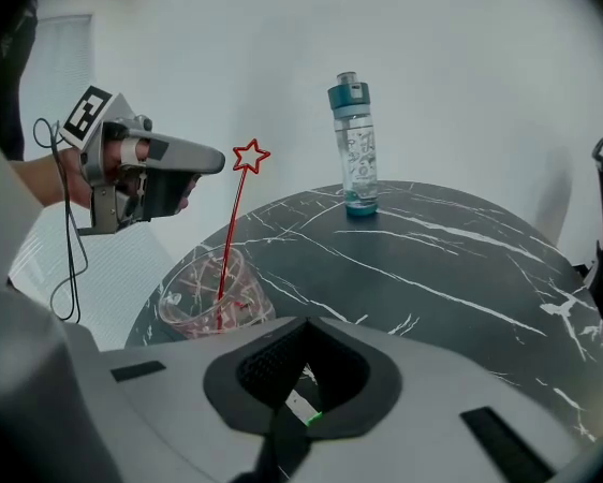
What's the distance to the spot at column 165, row 249 from the camera position, in cm? Leave out the unit.
95.3

Can you tell how far the spot at column 348, row 320 is from the camera, in cm? Leave out the unit.
15.6

distance from the spot at column 355, row 284 to the spot at column 165, row 249, in cm? Leave out the unit.
126.8

How far is the spot at column 172, row 323 from me, looking through this camera, in cm? Leave out the unit.
10.1

distance camera the spot at column 355, row 284
Use cm. Leave out the unit.
19.0

What distance is the spot at column 424, row 119 from the camera at, in cm? Leave out the unit.
38.0

Let me know the depth of the spot at column 220, row 158. Use cm. Leave out the unit.
15.3

distance the spot at column 220, row 158 and the spot at column 424, row 119
Use cm. Leave out the unit.
63.8

